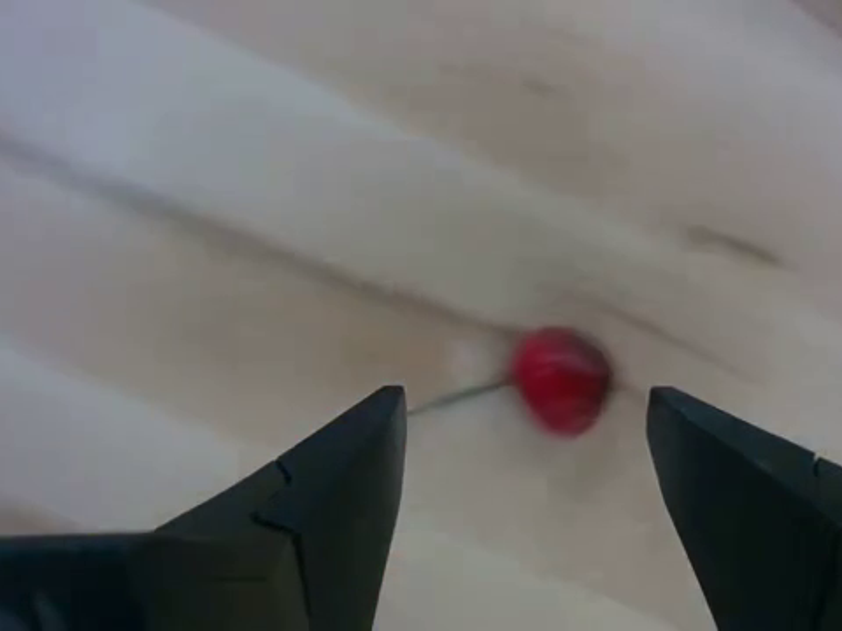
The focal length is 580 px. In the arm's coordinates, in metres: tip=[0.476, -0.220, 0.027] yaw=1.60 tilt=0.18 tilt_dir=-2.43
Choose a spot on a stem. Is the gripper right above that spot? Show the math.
Stem: at (462, 397)
Going straight down, the gripper lands at: (545, 384)
Offset right in the picture ≈ -0.020 m
Offset up in the picture ≈ -0.008 m
Picture right, in the arm's axes = (cos(yaw), sin(yaw)) = (cos(1.60), sin(1.60)) = (-0.029, 1.000)
Picture up, in the arm's axes = (-sin(yaw), cos(yaw)) = (-1.000, -0.029)
Move = offset right * picture right + offset up * picture up = -0.020 * (-0.029, 1.000) + (-0.008) * (-1.000, -0.029) = (0.009, -0.020) m
New position = tip + move = (0.476, -0.220) + (0.009, -0.020) = (0.485, -0.240) m
Distance to move = sqrt(0.009^2 + (-0.020)^2) = 0.022 m
Lined up (within 0.02 m)? 0.022 >= 0.02, so no
